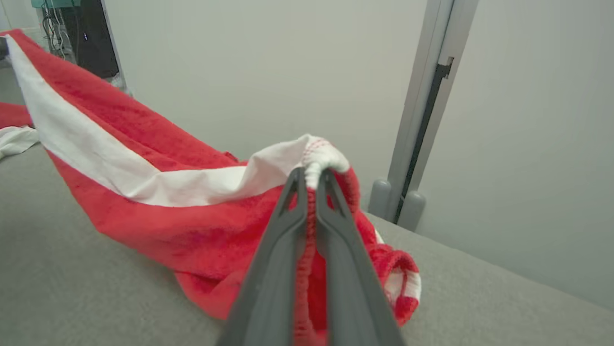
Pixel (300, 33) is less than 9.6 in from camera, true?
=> nope
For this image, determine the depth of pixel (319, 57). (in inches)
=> 20.1 in
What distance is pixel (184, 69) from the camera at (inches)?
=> 28.2 in
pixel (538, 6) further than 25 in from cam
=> nope
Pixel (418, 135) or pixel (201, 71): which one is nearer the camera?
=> pixel (418, 135)
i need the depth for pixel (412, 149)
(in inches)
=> 19.5 in
